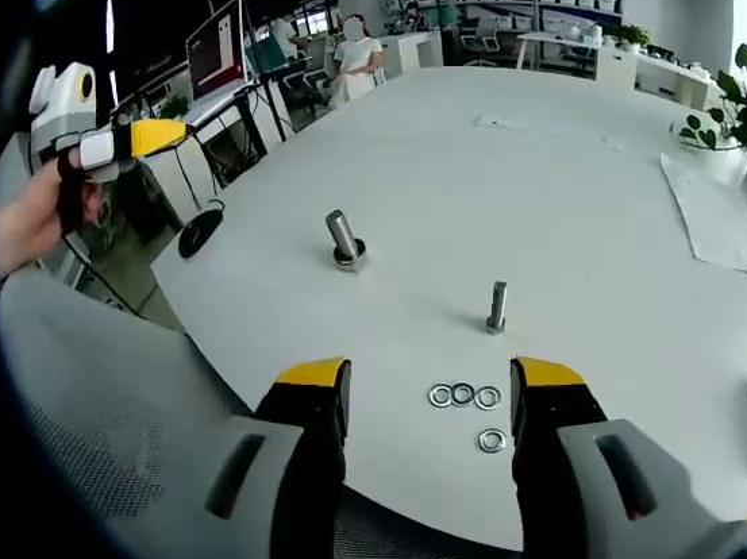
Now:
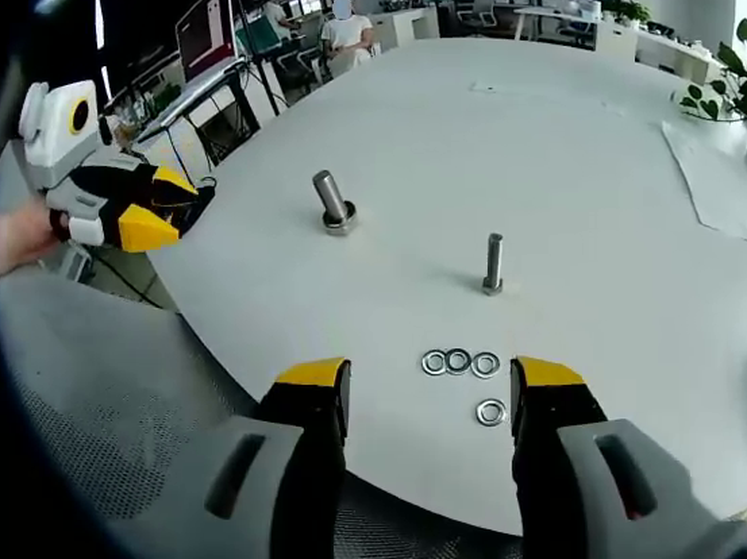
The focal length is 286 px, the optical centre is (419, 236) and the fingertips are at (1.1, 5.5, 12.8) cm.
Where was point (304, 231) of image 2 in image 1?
[315, 265]
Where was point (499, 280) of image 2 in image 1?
[501, 319]
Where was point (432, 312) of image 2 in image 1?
[439, 349]
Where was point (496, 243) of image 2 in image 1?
[500, 289]
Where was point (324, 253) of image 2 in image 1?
[334, 287]
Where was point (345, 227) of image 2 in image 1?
[355, 264]
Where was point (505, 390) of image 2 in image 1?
[506, 419]
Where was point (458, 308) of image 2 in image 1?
[463, 347]
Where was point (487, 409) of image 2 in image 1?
[489, 437]
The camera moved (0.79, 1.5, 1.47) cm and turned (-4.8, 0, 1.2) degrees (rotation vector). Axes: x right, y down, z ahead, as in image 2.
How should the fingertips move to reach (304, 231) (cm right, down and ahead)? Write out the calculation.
In image 1: (315, 265)
Lens distortion: too large to triangulate
Estimated depth ~ 30.1 cm
Right of the camera ~ -12.8 cm
Down from the camera ~ -0.5 cm
From the fingertips = (right, down, depth) - fingertips = (-12.8, -0.5, 30.1) - (1.1, 5.5, 12.8) = (-13.9, -6.0, 17.3) cm
Would the fingertips close on that exact spot? no
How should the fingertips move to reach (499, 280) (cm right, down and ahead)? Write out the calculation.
In image 1: (501, 319)
Lens distortion: too large to triangulate
Estimated depth ~ 20.7 cm
Right of the camera ~ 6.0 cm
Down from the camera ~ 3.3 cm
From the fingertips = (right, down, depth) - fingertips = (6.0, 3.3, 20.7) - (1.1, 5.5, 12.8) = (4.9, -2.2, 7.9) cm
Would the fingertips close on that exact spot? no
